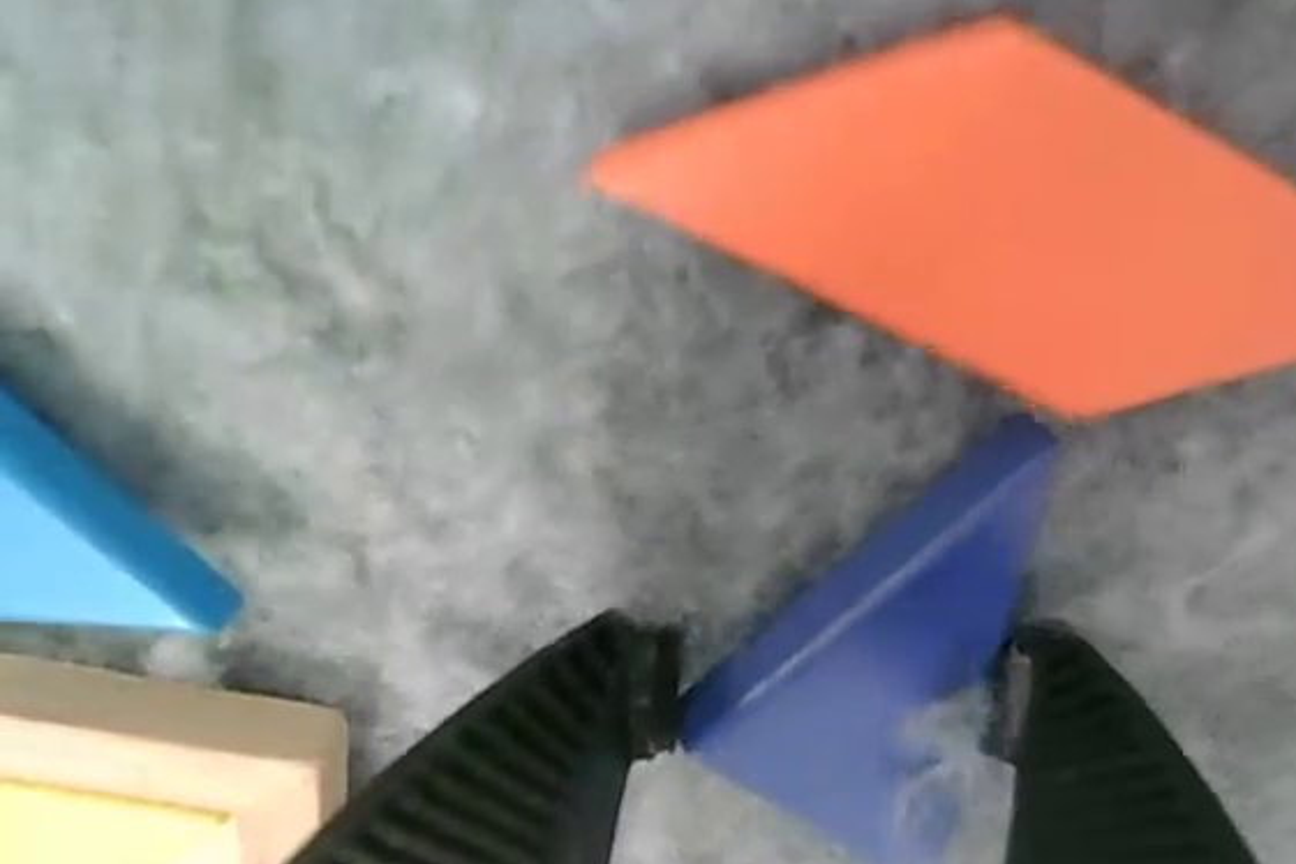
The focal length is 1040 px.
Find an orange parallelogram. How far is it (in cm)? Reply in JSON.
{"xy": [966, 188], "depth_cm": 8.0}
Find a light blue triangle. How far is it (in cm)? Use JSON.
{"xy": [84, 557], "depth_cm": 9.7}
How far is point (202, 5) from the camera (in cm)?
8.2
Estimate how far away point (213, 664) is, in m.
0.12
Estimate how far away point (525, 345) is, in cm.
9.7
